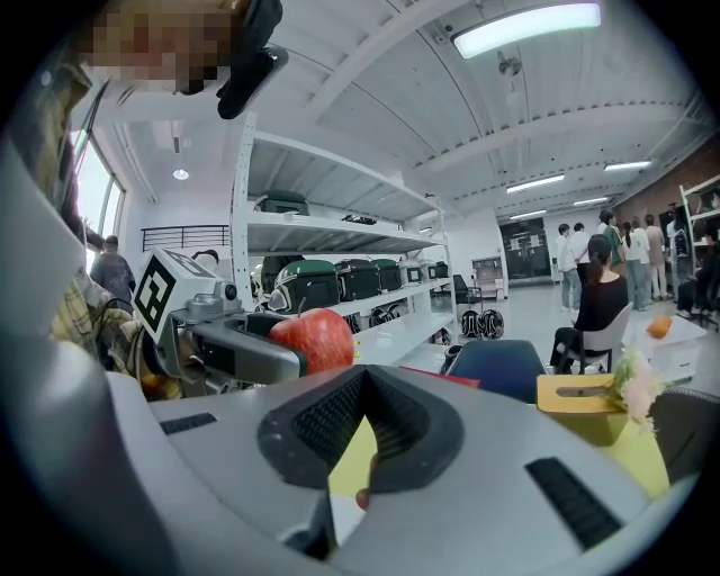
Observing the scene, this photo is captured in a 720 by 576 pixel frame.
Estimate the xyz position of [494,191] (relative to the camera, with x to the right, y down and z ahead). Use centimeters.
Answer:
(326.8, -230.3, 333.7)

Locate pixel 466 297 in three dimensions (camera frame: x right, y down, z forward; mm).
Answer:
(2142, 289, 3243)

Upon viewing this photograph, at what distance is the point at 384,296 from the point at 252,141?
41.54 inches

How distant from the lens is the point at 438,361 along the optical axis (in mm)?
1640

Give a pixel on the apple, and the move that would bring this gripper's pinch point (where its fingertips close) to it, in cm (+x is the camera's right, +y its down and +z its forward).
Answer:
(312, 342), offset (-3.1, -0.9, 1.3)

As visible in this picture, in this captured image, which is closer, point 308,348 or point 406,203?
point 308,348

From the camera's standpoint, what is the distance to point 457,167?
248.5 centimetres

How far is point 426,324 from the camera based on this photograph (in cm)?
166.0

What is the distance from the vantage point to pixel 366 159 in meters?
2.203

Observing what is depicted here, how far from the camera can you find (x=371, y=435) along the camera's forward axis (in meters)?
0.335

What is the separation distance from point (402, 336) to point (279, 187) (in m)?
1.511

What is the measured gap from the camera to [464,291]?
3277 mm

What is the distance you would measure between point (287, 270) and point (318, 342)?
714 mm

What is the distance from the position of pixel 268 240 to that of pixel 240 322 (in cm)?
88.6

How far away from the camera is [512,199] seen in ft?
12.220

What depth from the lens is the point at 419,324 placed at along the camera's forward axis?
5.632 feet

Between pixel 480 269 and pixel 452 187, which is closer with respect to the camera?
pixel 452 187
